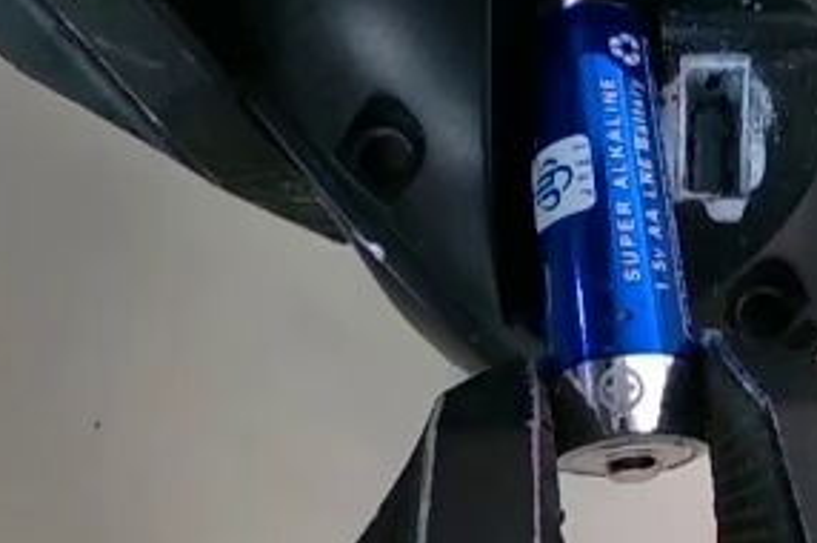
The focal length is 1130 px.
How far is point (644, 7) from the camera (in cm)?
11.1
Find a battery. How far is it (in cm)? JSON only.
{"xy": [618, 318], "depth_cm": 10.1}
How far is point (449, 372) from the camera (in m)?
0.133
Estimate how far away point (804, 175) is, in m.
0.110
